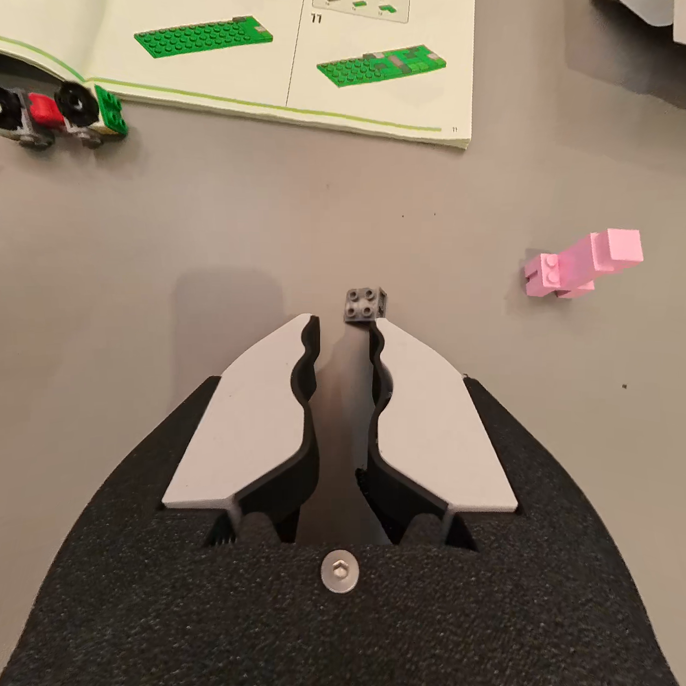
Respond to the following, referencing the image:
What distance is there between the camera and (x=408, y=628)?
43 mm

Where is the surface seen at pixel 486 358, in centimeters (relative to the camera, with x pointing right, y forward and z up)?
(6.8, 15.4, -0.7)

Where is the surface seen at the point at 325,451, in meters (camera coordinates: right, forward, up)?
(-0.007, 0.142, -0.047)

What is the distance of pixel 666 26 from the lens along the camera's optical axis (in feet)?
0.650

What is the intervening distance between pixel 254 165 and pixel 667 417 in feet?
0.766

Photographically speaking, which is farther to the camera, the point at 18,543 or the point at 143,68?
the point at 143,68

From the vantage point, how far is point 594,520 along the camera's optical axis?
0.060 m

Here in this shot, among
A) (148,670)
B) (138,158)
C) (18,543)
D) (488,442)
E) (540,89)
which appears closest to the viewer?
(148,670)

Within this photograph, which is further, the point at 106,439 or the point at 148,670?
the point at 106,439

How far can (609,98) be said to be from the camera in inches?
7.32

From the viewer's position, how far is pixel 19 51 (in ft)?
0.499

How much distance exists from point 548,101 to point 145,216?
0.223 meters

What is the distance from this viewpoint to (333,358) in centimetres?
15.0

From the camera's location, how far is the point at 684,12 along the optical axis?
0.478ft

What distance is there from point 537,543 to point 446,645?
0.082 ft

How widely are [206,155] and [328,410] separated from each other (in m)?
0.140

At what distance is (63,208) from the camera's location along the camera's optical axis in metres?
0.156

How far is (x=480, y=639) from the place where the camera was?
0.140 ft

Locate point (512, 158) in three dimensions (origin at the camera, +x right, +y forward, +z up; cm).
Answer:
(9.1, 17.5, 9.8)

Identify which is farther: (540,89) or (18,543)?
(540,89)

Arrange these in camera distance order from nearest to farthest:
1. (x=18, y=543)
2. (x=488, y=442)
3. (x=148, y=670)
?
(x=148, y=670) < (x=488, y=442) < (x=18, y=543)

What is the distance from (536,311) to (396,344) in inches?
3.71

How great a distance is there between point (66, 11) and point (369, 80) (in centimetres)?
15.2
